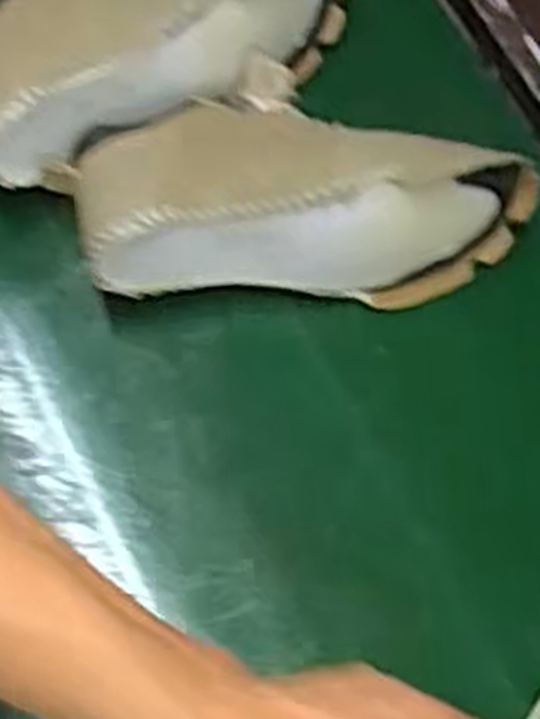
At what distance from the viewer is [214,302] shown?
2.509 ft

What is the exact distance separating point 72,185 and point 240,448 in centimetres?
20.9

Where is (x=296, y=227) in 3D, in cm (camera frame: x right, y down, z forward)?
(1.6, -8.1, 71.3)

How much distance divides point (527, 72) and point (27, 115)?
0.349 meters

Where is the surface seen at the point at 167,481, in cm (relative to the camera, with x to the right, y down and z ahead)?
(-6.8, 8.0, 71.7)

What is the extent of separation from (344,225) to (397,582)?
0.228m

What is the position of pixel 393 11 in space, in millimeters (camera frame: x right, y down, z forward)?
(93, -267, 916)

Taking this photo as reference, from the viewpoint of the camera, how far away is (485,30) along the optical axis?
2.762 feet

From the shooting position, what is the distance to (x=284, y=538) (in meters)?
0.705

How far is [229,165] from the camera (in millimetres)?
720

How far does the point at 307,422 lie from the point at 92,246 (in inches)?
7.13

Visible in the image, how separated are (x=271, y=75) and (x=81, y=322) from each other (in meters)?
0.209

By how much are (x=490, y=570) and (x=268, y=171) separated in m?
0.288

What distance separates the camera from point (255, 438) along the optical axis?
0.734 meters

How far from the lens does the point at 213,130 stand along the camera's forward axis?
0.739 m

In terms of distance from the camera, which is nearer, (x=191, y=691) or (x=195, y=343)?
(x=191, y=691)

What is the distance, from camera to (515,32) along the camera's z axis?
0.821 meters

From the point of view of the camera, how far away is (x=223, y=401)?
74.2 cm

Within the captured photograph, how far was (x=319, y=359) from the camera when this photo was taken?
0.761m

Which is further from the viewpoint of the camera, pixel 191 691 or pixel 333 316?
pixel 333 316
